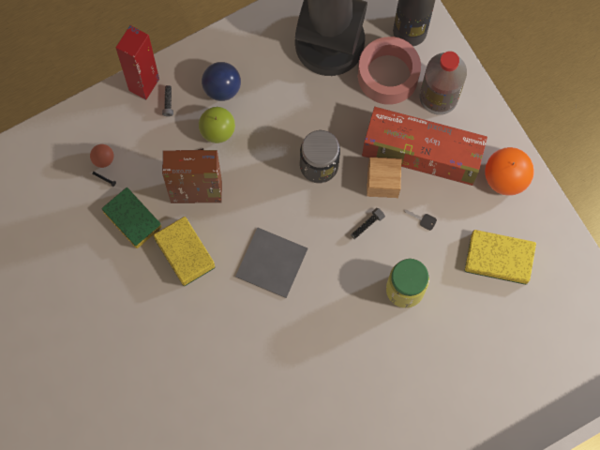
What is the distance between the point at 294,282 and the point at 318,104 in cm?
31.5

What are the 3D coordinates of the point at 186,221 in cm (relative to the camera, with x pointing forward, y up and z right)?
(227.9, 0.5, -18.7)

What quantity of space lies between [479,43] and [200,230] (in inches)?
52.65

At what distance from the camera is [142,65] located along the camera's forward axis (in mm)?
2242

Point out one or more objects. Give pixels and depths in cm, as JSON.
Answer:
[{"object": "box", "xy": [425, 145], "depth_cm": 227.6}, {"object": "jar", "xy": [407, 283], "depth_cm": 218.9}]

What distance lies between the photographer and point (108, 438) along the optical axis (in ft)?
7.283

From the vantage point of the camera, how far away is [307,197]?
7.638ft

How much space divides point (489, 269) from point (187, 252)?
0.496 m

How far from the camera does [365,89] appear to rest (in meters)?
2.359

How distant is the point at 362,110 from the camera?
2.370m

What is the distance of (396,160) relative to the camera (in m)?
2.291

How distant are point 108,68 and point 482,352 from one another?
1482 millimetres

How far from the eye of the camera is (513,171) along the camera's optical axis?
2267 mm

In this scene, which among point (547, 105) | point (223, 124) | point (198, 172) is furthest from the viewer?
point (547, 105)

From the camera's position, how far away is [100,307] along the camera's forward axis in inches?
89.60

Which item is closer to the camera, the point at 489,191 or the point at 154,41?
the point at 489,191

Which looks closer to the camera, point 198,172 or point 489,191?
point 198,172

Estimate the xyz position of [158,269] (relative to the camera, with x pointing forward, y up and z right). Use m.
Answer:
(2.293, -0.074, -0.233)
